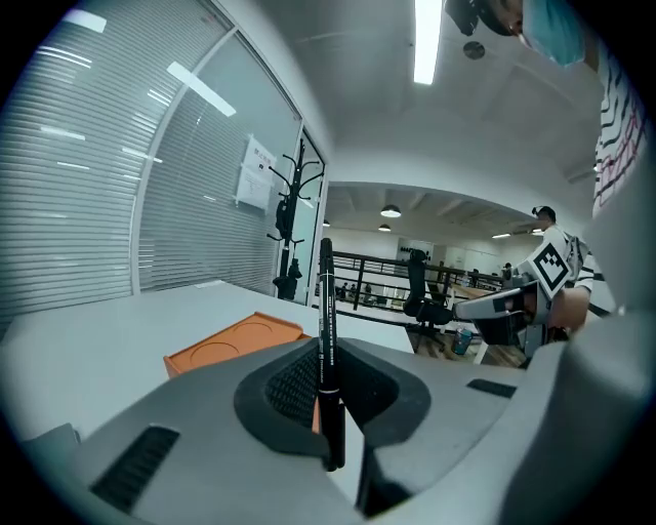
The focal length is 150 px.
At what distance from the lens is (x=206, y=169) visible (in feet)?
2.057

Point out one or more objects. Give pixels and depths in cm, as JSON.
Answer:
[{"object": "pen", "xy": [326, 329], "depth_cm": 9.9}]

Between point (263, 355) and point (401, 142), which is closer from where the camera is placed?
point (263, 355)

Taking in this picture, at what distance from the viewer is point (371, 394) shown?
6.3 cm

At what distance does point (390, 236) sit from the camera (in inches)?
154.65

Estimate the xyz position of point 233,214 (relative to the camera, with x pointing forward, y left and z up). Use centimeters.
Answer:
(87.4, 58.8, 30.8)

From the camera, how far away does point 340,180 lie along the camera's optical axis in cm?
230.0

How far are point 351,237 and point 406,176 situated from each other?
2.384 metres

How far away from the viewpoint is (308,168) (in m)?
1.824

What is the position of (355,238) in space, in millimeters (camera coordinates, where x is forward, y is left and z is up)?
(4213, -792, 695)

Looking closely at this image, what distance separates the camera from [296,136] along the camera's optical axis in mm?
1298

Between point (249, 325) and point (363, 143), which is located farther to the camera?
point (363, 143)

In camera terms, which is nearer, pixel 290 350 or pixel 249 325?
pixel 290 350

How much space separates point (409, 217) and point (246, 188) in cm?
403.3

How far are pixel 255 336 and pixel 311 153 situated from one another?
2208mm

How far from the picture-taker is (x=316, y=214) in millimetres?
2271

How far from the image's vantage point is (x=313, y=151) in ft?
6.012

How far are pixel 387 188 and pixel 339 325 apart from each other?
2372 millimetres
